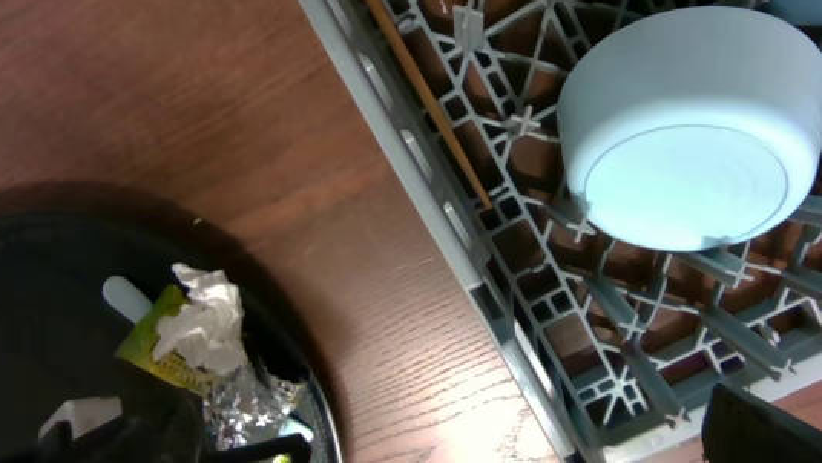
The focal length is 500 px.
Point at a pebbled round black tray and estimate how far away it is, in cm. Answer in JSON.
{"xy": [45, 330], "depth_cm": 34.7}
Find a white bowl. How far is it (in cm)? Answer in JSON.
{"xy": [695, 97], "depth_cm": 18.3}
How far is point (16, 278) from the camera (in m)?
0.34
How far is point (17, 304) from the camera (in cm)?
34.4
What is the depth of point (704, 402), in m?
0.30
